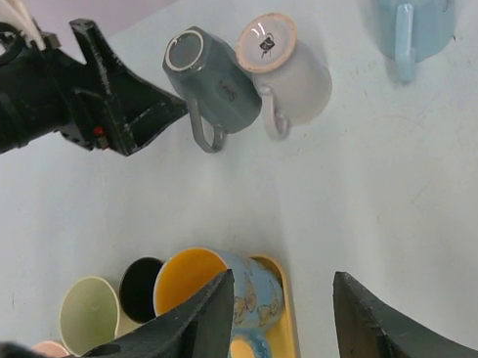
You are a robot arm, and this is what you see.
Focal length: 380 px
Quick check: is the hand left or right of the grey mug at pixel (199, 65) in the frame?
right
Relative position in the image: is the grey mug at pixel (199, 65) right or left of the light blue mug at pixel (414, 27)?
left
